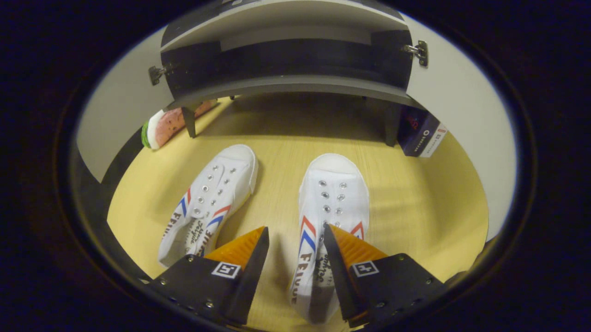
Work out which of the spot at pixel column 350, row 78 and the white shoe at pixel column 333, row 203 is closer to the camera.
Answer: Going with the white shoe at pixel column 333, row 203.
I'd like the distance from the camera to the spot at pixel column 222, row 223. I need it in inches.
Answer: The depth is 4.4 inches.
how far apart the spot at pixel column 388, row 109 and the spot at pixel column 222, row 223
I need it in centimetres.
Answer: Best guess: 28.0 centimetres.
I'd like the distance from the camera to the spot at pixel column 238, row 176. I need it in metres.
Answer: I'd say 0.142 metres.
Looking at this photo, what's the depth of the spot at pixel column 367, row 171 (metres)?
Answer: Looks like 0.192 metres.
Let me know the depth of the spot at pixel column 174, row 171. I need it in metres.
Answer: 0.193 metres from the camera.
